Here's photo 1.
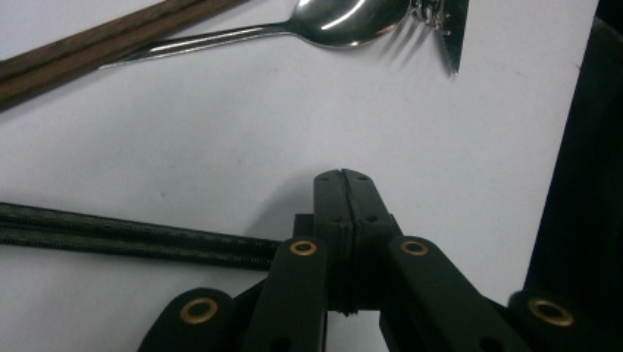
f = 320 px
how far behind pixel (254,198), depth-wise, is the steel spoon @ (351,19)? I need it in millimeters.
22 millimeters.
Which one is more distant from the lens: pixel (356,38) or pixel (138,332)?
Pixel (356,38).
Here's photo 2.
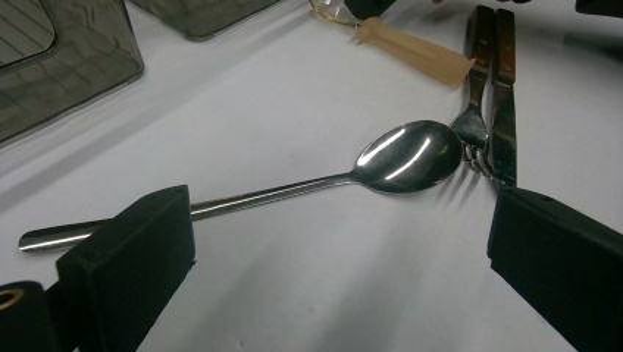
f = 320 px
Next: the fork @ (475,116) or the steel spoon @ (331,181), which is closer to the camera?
The steel spoon.
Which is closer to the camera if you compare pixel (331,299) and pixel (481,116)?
Pixel (331,299).
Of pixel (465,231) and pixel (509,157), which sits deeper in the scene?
Pixel (509,157).
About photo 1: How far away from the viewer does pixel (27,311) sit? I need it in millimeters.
85 millimeters.
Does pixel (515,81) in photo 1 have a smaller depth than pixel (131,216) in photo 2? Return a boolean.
False
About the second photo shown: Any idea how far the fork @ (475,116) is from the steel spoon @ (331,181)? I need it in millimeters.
103 millimeters.
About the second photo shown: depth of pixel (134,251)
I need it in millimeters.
64 millimeters.
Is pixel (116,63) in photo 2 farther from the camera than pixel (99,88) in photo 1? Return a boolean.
True
